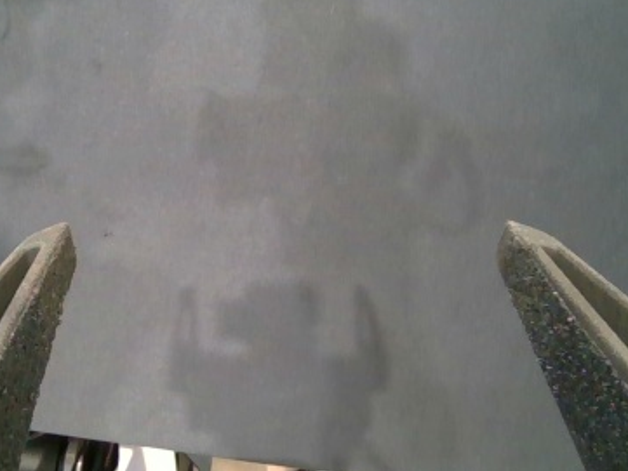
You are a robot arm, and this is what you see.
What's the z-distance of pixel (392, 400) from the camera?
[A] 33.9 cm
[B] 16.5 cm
A
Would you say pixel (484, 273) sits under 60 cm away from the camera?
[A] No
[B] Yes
B
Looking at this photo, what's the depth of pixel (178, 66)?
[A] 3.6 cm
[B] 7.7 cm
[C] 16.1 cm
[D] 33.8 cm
D
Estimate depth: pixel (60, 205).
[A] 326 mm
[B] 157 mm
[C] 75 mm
A
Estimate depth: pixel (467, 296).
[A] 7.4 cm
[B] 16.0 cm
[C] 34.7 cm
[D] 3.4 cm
C
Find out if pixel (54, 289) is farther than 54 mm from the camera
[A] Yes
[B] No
A
